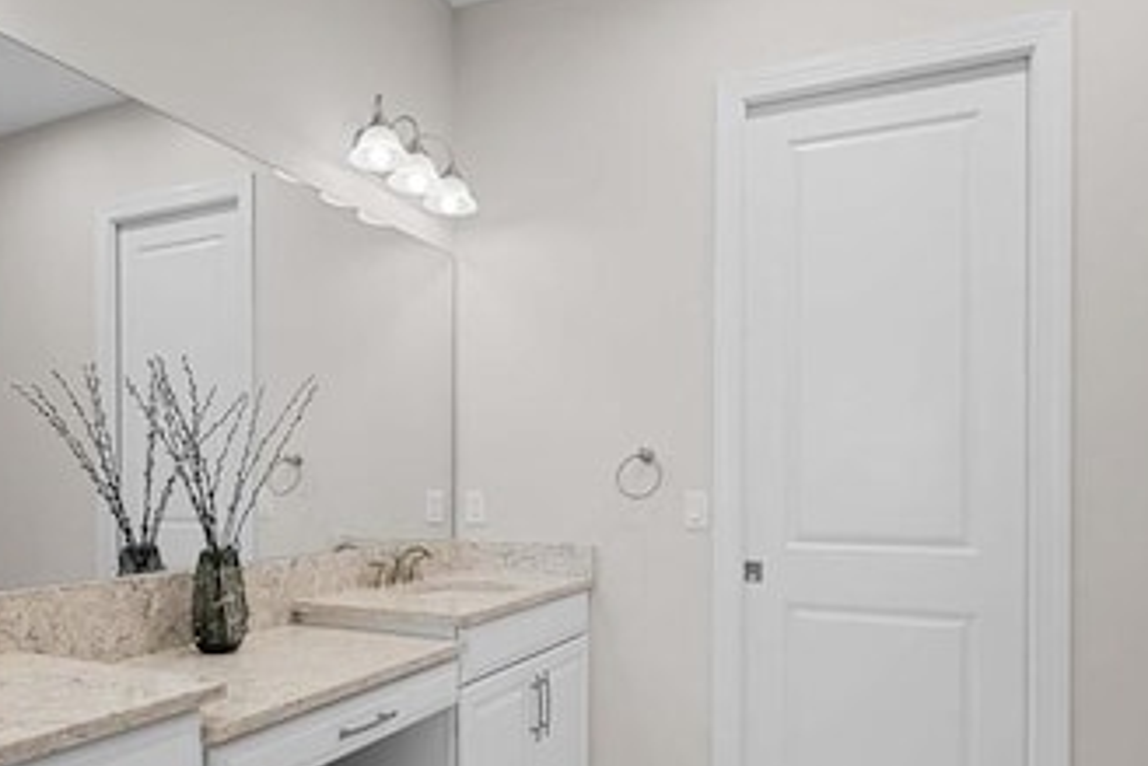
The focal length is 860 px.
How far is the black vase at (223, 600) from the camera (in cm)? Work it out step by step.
Endpoints: (220, 546), (220, 654)
Physical size: about 24.3 cm
Size in pixels = 654 - 546 = 108 px
Depth = focal length * physical size / size in pixels = 860 * 24.3 / 108 = 193.5 cm
